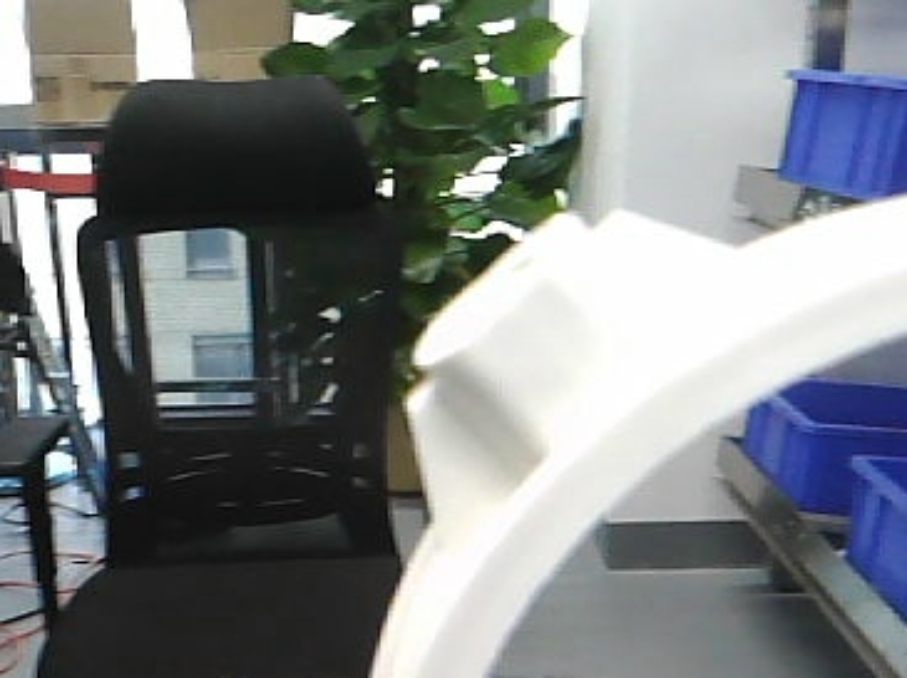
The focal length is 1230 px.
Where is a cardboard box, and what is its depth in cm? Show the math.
Location: (254, 18)
Edges: (190, 25), (292, 20)
Size in pixels = √((292 − 190)² + (25 − 20)²) = 102 px
True size ≈ 23.1 cm
Distance = focal length × true size ÷ size in pixels = 1230 × 23.1 ÷ 102 = 278.6 cm
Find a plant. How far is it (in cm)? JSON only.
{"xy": [431, 60], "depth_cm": 278.0}
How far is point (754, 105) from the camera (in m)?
2.30
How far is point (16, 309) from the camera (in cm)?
238.4
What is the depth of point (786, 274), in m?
0.08
